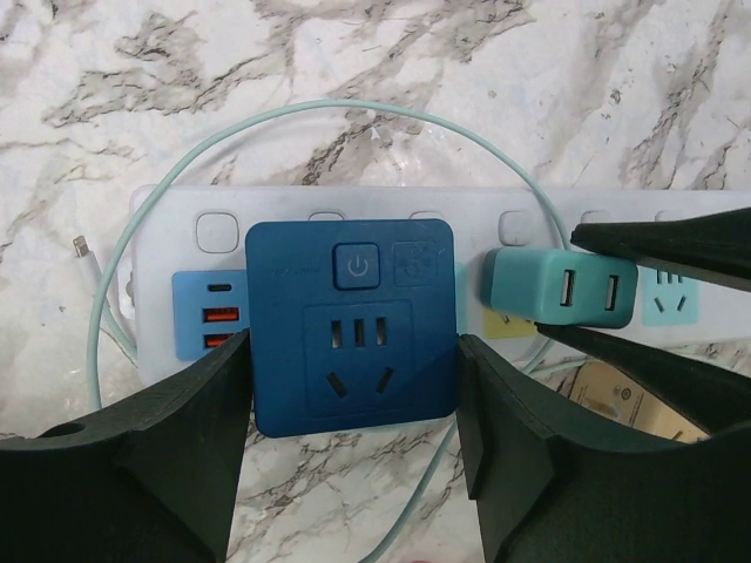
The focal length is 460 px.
If you cut the photo vertically between the teal two-port plug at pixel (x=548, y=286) and the dark blue cube adapter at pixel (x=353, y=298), would the dark blue cube adapter be on the left-hand piece?
a. no
b. yes
b. yes
Which side of the dark blue cube adapter is the inner side, facing the teal two-port plug, in the image, right or left?
a. left
b. right
b. right
